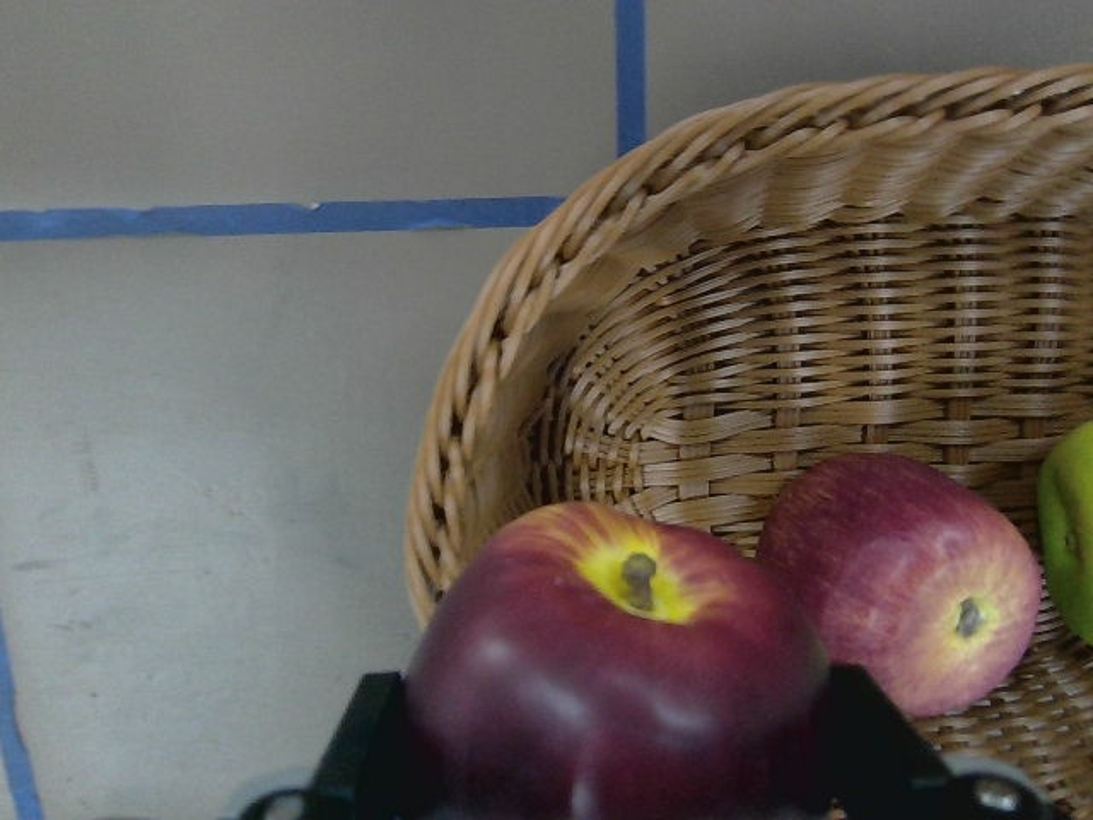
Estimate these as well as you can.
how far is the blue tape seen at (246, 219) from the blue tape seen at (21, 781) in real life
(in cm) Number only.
23
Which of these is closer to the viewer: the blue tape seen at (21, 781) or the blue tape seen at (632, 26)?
blue tape seen at (632, 26)
